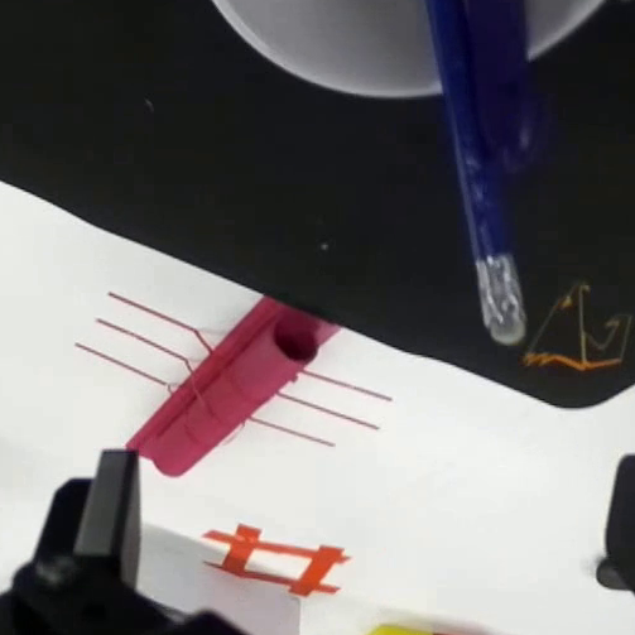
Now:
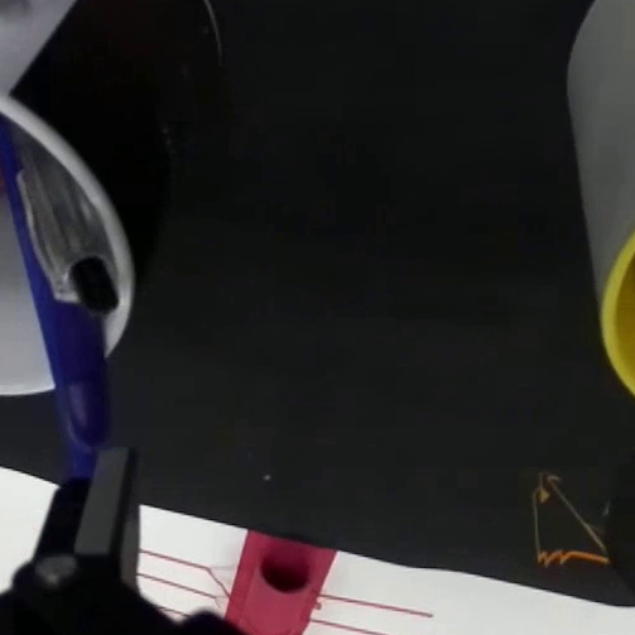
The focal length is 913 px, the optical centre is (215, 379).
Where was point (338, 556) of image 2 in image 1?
[340, 333]
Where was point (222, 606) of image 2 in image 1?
[191, 369]
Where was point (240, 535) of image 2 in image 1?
[252, 300]
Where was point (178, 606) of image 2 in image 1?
[139, 364]
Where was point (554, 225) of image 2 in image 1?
out of view
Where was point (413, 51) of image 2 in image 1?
out of view
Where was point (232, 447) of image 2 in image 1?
[302, 210]
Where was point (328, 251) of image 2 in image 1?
hidden
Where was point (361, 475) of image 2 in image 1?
[416, 258]
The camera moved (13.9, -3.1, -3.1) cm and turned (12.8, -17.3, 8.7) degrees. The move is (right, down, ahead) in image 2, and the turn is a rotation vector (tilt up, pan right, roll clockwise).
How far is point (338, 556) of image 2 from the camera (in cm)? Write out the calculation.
Same point in image 1: (340, 333)
Lens distortion: small
With the camera's turn undone = (340, 333) rotated by (-12.8, 17.3, -8.7) degrees = (653, 502)
Disparity in x = 653 - 338 = 315 px
Pixels from centre = 653 - 215 = 438 px
Depth = (focal length * move right - pixels from centre * move ahead) / disparity = (913 * 13.9 - 438 * (-3.1)) / 315 = (12690.7 - (-1357.8)) / 315 = 14048.5 / 315 = 44.6 cm
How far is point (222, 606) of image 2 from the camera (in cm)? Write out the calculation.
Same point in image 1: (191, 369)
Lens distortion: small
With the camera's turn undone = (191, 369) rotated by (-12.8, 17.3, -8.7) degrees = (491, 562)
Disparity in x = 491 - 222 = 269 px
Pixels from centre = 491 - 215 = 276 px
Depth = (focal length * move right - pixels from centre * move ahead) / disparity = (913 * 13.9 - 276 * (-3.1)) / 269 = (12690.7 - (-855.6)) / 269 = 13546.3 / 269 = 50.4 cm
